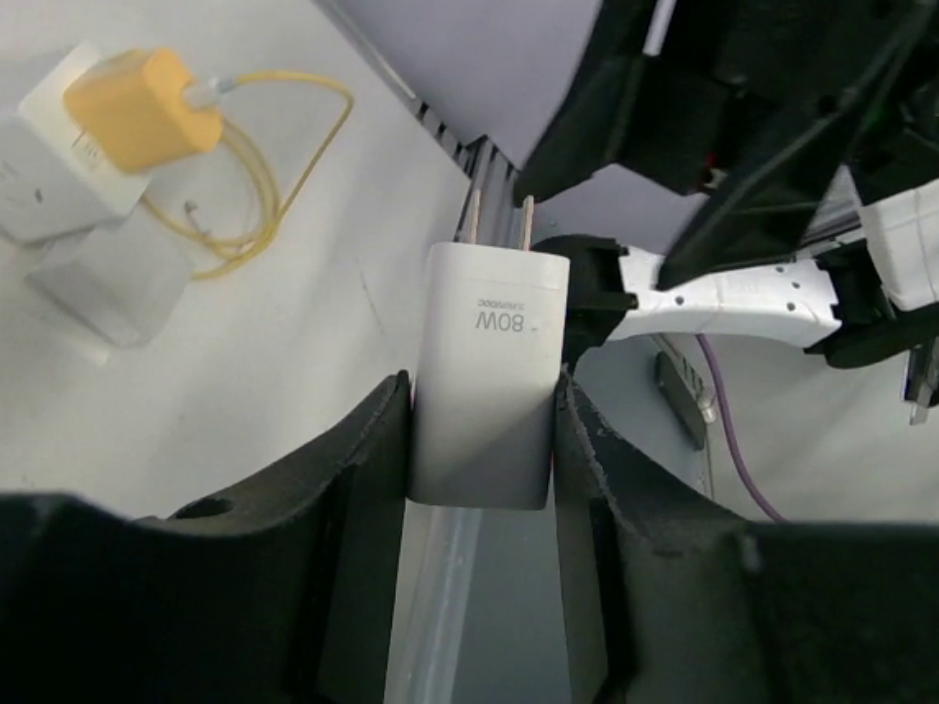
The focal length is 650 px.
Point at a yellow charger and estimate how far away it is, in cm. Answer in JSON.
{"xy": [145, 104], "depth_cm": 26.1}
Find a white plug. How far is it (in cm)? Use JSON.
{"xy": [488, 384], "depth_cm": 13.4}
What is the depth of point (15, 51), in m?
0.34
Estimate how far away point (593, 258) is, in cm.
49.3
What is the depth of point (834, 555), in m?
0.03
